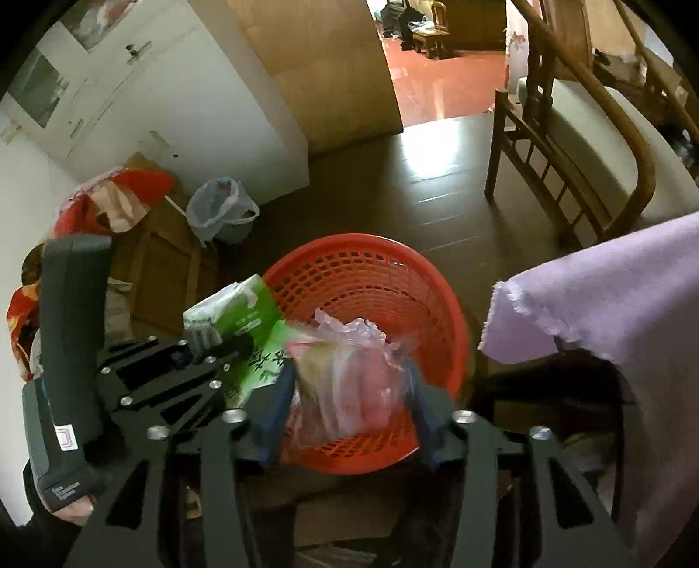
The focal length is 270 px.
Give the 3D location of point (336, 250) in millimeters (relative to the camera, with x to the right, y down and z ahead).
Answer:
(-14, -46, 255)

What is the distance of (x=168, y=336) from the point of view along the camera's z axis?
2.380 ft

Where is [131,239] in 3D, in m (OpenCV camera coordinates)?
(-0.696, -0.187, 0.627)

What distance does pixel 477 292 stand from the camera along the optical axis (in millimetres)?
740

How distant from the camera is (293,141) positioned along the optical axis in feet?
3.288

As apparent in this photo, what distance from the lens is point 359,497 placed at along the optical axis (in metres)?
0.611

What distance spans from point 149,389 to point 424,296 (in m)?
0.220

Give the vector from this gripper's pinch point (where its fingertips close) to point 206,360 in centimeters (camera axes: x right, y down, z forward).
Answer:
(-9.0, 0.2, 1.7)

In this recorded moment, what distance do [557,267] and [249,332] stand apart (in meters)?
0.190

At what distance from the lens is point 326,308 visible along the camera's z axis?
30.4cm

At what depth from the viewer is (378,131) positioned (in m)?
1.238

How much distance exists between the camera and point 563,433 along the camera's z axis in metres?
0.508

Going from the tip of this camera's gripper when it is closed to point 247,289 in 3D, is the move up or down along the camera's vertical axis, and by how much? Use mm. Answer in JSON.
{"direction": "up", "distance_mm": 43}

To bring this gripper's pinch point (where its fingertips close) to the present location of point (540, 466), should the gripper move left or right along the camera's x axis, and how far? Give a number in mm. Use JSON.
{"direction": "right", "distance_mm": 52}

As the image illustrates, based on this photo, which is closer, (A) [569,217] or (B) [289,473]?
(A) [569,217]

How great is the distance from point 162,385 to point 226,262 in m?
1.076

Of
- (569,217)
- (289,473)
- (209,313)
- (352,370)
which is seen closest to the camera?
(352,370)

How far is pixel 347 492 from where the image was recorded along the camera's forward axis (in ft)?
2.056

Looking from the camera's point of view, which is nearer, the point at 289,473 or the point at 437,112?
the point at 289,473

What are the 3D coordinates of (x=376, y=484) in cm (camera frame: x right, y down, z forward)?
(7.1, 51.5, 61.3)

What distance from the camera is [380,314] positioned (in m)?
0.295

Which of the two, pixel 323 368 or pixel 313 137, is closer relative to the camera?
pixel 323 368

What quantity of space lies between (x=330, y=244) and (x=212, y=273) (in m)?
0.949

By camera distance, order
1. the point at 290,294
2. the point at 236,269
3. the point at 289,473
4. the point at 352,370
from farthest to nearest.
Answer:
the point at 236,269 > the point at 289,473 > the point at 290,294 > the point at 352,370

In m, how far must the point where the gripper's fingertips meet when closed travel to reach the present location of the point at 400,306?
0.157

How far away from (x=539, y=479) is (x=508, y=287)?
2.98 inches

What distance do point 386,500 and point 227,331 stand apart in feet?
2.306
